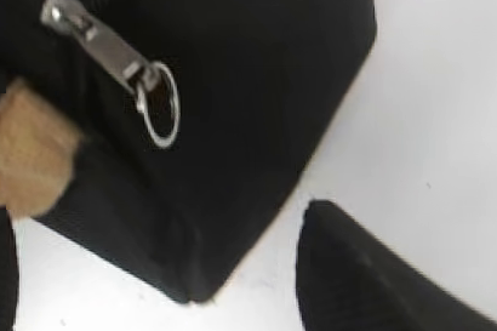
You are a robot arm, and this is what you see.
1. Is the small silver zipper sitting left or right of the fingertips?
Left
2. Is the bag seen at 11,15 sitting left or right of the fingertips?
Left
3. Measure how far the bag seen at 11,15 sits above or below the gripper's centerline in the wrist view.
Up 1.6 inches
